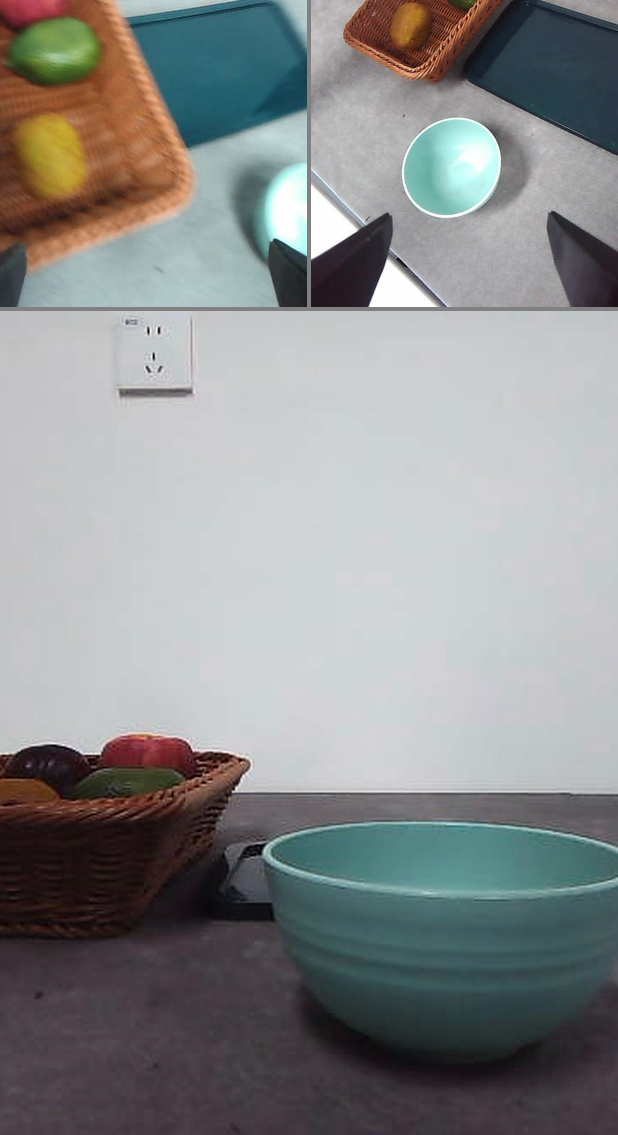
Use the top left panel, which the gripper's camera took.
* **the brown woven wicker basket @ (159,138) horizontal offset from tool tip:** Right 0.8 centimetres
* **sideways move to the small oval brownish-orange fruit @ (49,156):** Left 7.8 centimetres
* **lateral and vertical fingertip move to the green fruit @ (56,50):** Left 8.0 centimetres; up 4.5 centimetres
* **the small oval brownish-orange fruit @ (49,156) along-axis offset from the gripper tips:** 17.2 centimetres
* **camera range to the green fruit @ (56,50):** 32.7 centimetres
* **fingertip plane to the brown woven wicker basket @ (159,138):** 20.8 centimetres
